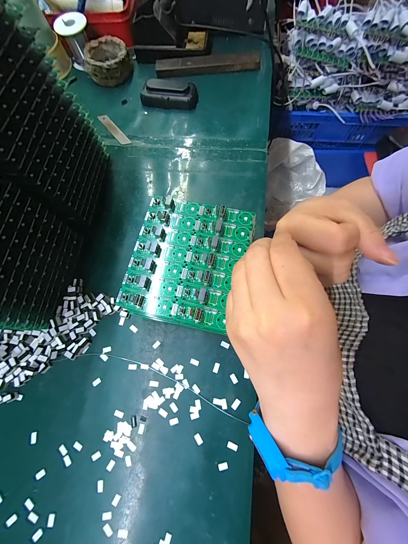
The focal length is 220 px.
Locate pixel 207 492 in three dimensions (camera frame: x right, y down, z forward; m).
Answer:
(0.004, 0.251, 0.248)

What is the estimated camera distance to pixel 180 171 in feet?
1.260

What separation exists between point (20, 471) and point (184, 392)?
22.0cm

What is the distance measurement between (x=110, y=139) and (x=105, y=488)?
1.752ft

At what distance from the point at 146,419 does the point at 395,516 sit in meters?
0.242

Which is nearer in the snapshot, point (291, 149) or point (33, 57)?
point (33, 57)

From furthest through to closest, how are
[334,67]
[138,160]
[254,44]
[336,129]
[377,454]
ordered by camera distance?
[336,129], [334,67], [254,44], [138,160], [377,454]

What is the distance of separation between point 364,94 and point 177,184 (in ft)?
2.978

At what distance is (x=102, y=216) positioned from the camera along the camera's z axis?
0.370 meters

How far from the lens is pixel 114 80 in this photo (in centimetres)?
44.1

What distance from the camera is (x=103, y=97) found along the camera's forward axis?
1.447 feet

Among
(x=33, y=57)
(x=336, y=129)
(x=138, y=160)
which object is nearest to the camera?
(x=33, y=57)

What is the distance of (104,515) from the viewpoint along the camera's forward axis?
24.8 cm

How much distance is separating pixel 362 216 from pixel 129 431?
337mm

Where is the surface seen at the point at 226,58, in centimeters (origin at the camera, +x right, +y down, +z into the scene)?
(4.4, -41.7, 42.5)

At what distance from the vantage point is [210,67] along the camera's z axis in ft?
1.433

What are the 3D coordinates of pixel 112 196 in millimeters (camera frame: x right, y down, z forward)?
(-160, -133, 380)

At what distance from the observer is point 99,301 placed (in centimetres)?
31.6

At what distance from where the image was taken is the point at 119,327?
0.312 meters

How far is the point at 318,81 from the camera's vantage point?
2.551 feet

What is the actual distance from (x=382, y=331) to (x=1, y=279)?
1.264 feet

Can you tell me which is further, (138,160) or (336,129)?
(336,129)

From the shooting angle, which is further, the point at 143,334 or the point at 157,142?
the point at 157,142
